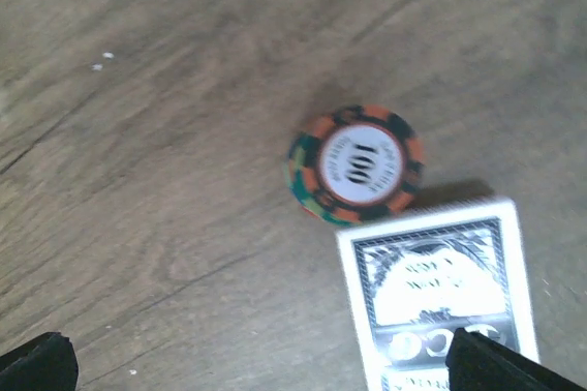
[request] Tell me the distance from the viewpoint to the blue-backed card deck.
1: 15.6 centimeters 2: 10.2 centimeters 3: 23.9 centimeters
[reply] 1
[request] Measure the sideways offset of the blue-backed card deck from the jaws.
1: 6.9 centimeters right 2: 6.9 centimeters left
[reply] 1
